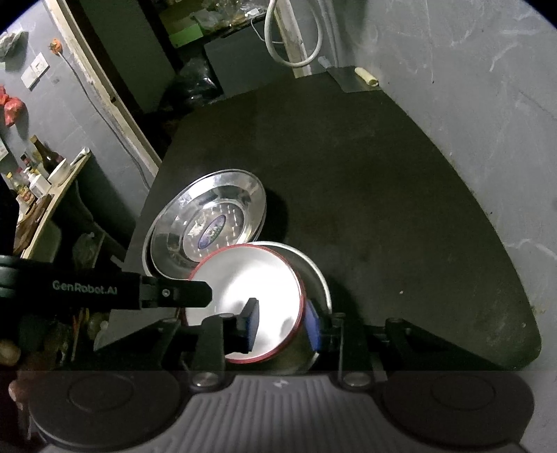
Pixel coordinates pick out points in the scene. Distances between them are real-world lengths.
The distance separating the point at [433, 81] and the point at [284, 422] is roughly 0.38 m.
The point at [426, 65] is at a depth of 0.24 m.
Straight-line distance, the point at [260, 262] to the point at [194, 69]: 1.98 m.
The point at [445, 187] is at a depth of 0.26 m.
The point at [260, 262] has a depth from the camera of 0.18 m.
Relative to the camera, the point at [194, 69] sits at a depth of 1.54 m.
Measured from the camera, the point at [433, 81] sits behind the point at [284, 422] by 0.21 m.
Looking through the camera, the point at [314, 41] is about 0.66 m away.
